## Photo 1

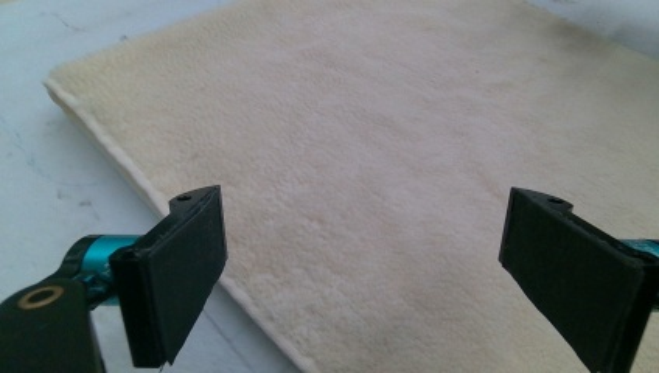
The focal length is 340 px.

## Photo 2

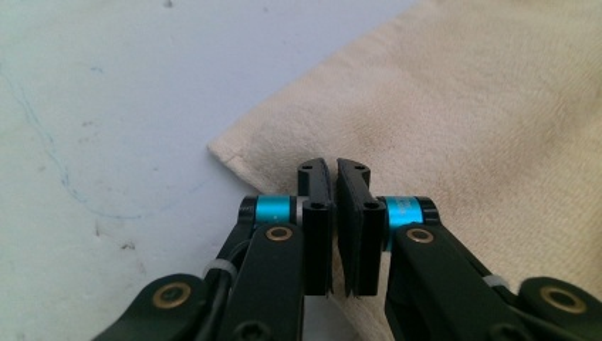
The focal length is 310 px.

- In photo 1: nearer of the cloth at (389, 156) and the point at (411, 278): The point at (411, 278)
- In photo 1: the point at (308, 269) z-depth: 0.157 m
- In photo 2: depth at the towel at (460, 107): 0.139 m
